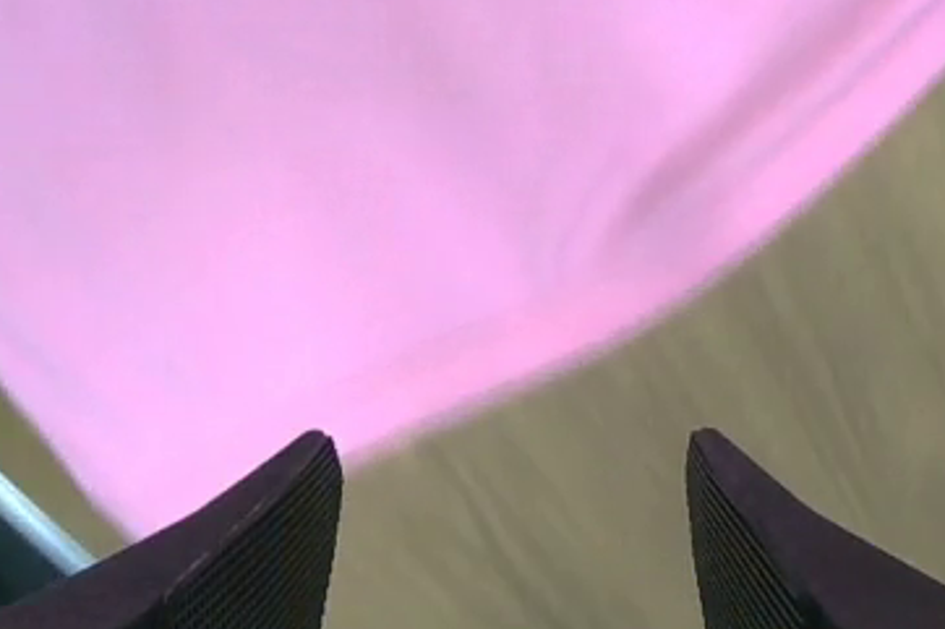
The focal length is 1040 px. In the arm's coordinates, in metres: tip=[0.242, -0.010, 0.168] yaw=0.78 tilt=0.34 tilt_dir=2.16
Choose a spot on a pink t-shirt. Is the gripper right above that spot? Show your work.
Pink t-shirt: at (293, 58)
Where the gripper would land: (486, 106)
Offset right in the picture ≈ -0.050 m
Offset up in the picture ≈ 0.015 m
Picture right, in the arm's axes = (cos(yaw), sin(yaw)) = (cos(0.78), sin(0.78)) = (0.711, 0.703)
Picture up, in the arm's axes = (-sin(yaw), cos(yaw)) = (-0.703, 0.711)
Move = offset right * picture right + offset up * picture up = -0.050 * (0.711, 0.703) + 0.015 * (-0.703, 0.711) = (-0.046, -0.024) m
New position = tip + move = (0.242, -0.010) + (-0.046, -0.024) = (0.196, -0.034) m
Distance to move = sqrt((-0.046)^2 + (-0.024)^2) = 0.052 m
Lined up (within 0.02 m)? 0.052 >= 0.02, so no
